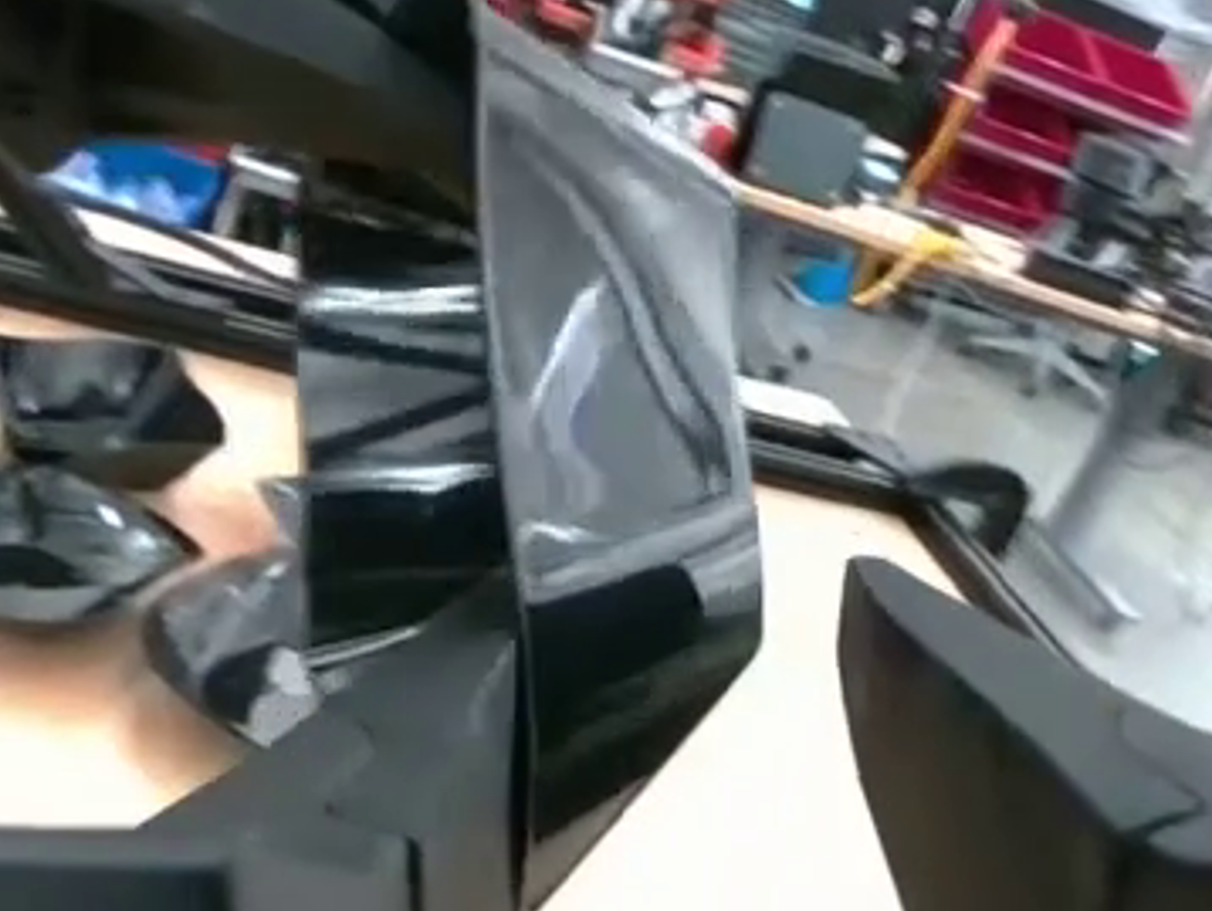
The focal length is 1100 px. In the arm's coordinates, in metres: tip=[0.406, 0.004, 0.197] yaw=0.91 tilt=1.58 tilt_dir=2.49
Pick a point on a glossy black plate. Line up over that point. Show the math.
Glossy black plate: pixel (22, 543)
Going straight down, the gripper lands at: (679, 605)
Gap right in the image ~ -0.154 m
Gap up in the image ~ 0.231 m
Image right, in the arm's axes = (cos(yaw), sin(yaw)) = (cos(0.91), sin(0.91)) = (0.614, 0.790)
Image up, in the arm's axes = (-sin(yaw), cos(yaw)) = (-0.790, 0.614)
Move = gap right * image right + gap up * image up = -0.154 * (0.614, 0.790) + 0.231 * (-0.790, 0.614) = (-0.277, 0.020) m
Target = tip + move = (0.406, 0.004) + (-0.277, 0.020) = (0.129, 0.024) m
Distance to move = sqrt((-0.277)**2 + 0.020**2) = 0.278 m
Already lined up (within 0.02 m)? 0.278 >= 0.02, so no
